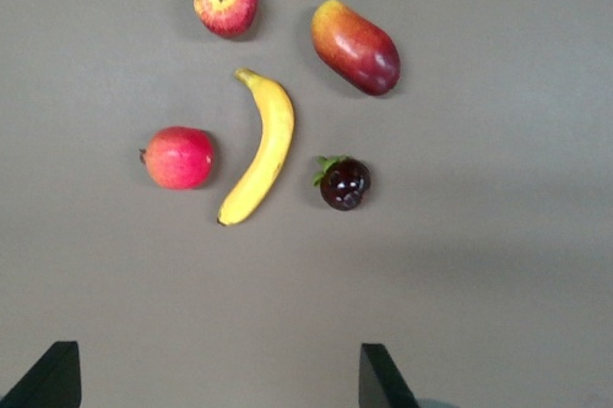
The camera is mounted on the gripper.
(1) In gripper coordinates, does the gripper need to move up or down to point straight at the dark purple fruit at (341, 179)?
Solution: Shift up.
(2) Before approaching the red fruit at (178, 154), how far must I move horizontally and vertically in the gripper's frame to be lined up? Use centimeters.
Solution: The gripper should go 7.0 centimeters to the left and 6.6 centimeters up.
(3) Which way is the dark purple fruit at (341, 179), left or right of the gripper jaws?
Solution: Right.
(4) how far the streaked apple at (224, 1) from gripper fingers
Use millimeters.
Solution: Around 439 millimeters to the streaked apple at (224, 1).
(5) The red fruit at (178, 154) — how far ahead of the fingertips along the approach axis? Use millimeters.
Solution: I'd say 382 millimeters.
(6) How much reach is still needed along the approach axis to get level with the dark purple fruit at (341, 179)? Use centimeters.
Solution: 37.7 centimeters ahead.
